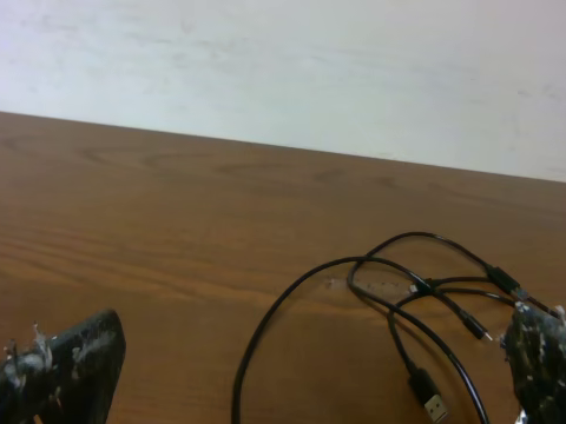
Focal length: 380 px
Query: How far to the side of the end effector does the black USB plug located at column 421, row 382 lie?
Result: Right 7.9 centimetres.
Query: Wrist camera view: which way, up or down, to aim the gripper at the black USB plug located at column 421, row 382?
Result: Down.
Query: Guess how far the black USB plug located at column 421, row 382 is from the lens.
Result: Approx. 26.6 centimetres.
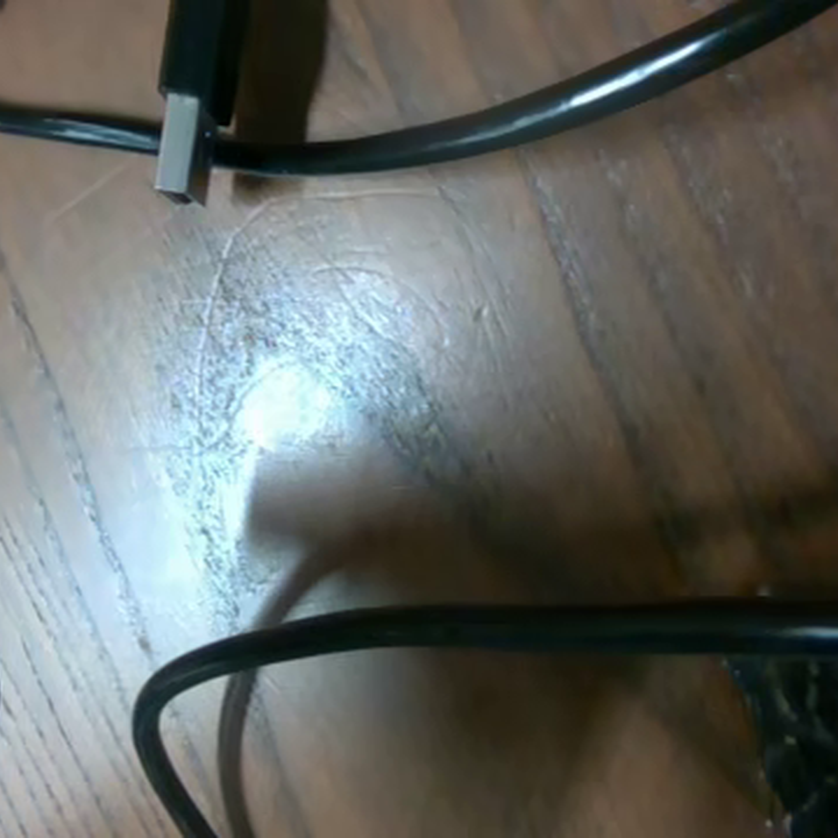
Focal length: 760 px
Query: How far to the side of the end effector does the plug located at column 199, row 61 lie?
Result: Left 2.0 centimetres.
Query: Wrist camera view: which way, up or down, to aim the gripper at the plug located at column 199, row 61?
Result: Up.
Query: Guess how far the plug located at column 199, row 61 is from the lens.
Result: Approx. 9.9 centimetres.
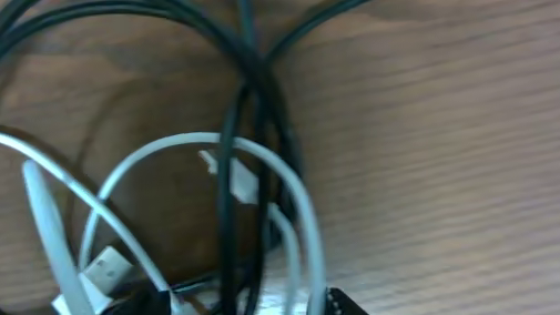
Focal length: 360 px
Query: How far to the side of the end effector does the white plug located at column 243, row 180 lie?
Result: Right 0.2 centimetres.
Query: Wrist camera view: which way, up or down, to aim the gripper at the white plug located at column 243, row 180?
Result: Up.
Query: Guess how far the white plug located at column 243, row 180 is from the lens.
Result: Approx. 12.6 centimetres.
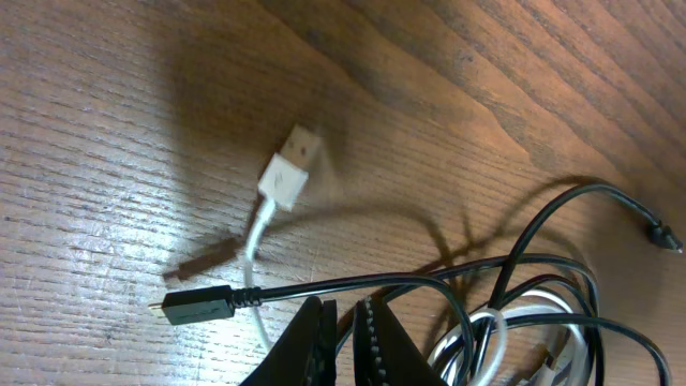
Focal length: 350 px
Query: How far to the side of the end effector does the small plug located at column 660, row 235 lie?
Result: Right 18.5 centimetres.
Query: Guess how far the small plug located at column 660, row 235 is from the lens.
Result: Approx. 20.1 centimetres.
